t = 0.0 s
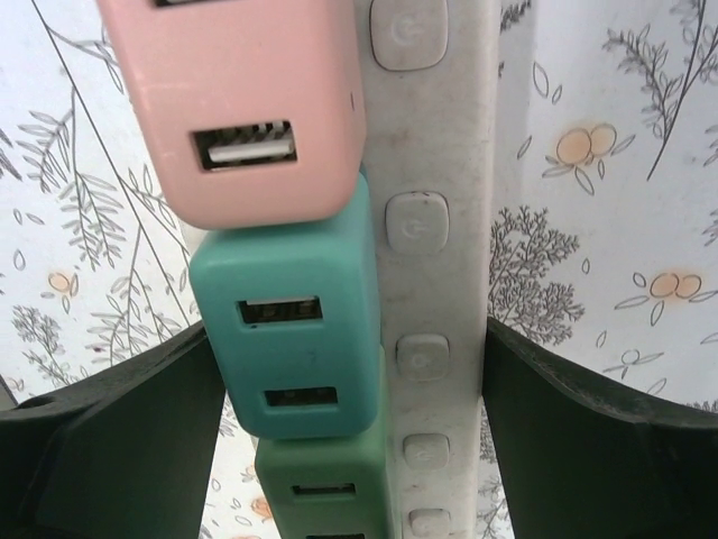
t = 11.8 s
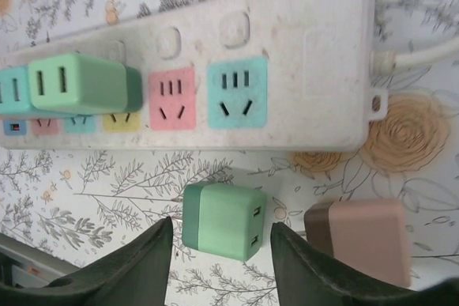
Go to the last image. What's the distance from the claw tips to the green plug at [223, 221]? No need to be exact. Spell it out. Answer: Three centimetres
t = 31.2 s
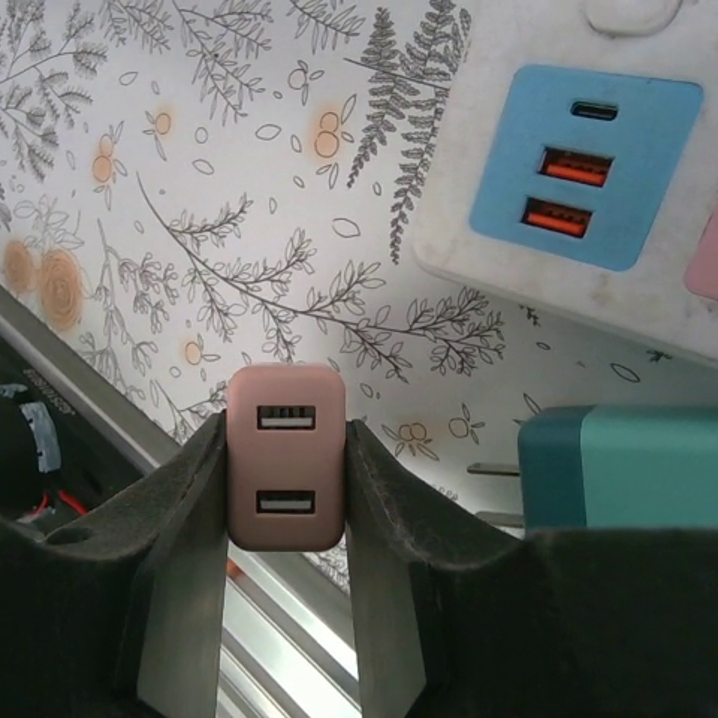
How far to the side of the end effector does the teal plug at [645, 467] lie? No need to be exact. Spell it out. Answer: Seven centimetres right
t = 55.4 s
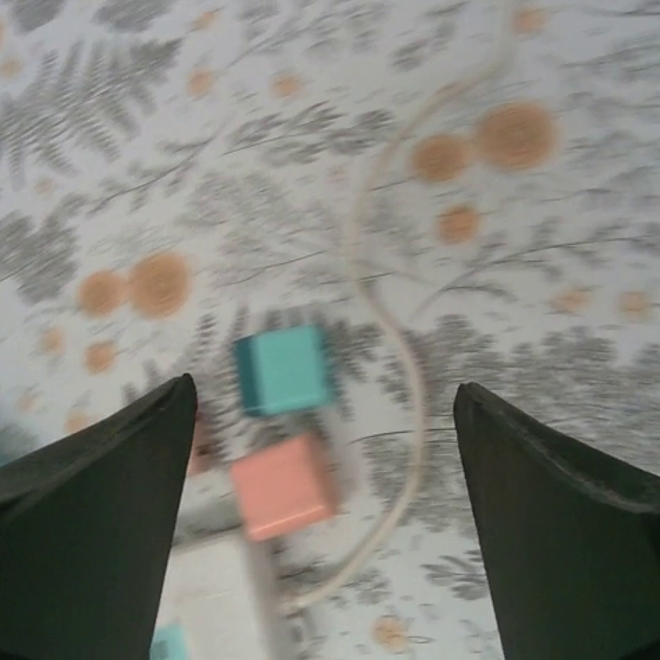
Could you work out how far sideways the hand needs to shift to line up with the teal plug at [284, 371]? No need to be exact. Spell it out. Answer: Two centimetres left
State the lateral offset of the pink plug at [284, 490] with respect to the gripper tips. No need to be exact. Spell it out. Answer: Two centimetres left
